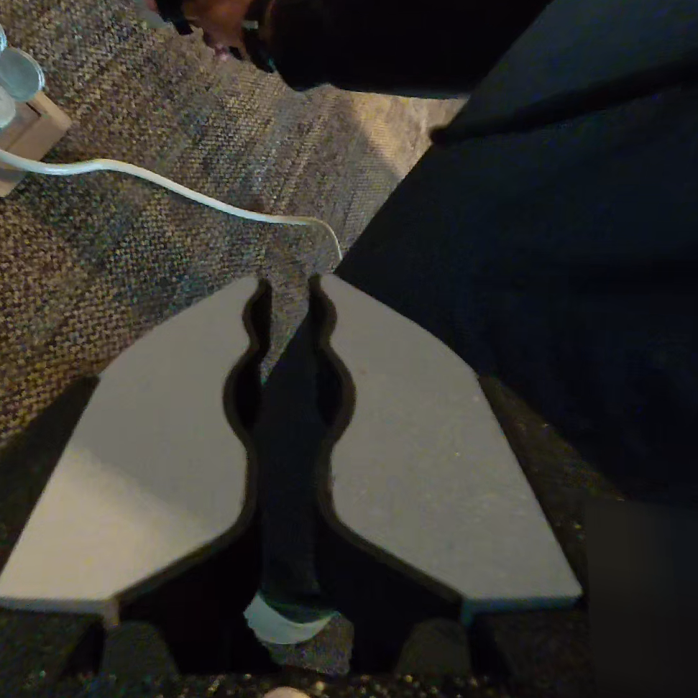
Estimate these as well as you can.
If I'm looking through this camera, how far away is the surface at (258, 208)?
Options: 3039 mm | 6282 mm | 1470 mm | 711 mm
711 mm
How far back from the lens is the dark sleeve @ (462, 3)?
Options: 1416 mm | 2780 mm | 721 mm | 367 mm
367 mm
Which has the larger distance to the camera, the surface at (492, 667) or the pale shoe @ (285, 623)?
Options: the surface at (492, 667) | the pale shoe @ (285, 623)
the pale shoe @ (285, 623)
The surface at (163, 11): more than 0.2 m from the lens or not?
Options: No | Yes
Yes
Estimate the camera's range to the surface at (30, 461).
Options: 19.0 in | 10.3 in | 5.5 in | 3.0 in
3.0 in
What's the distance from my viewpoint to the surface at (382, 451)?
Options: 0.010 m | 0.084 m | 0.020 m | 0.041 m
0.084 m
